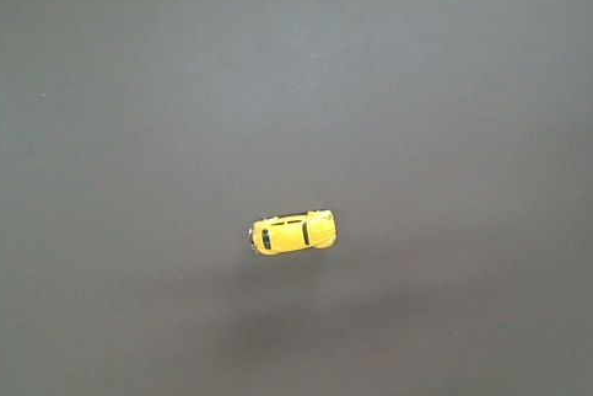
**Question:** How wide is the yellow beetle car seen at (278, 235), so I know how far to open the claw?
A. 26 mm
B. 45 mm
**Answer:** B. 45 mm

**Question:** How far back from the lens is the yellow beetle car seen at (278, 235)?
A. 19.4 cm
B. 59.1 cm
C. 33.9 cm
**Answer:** B. 59.1 cm

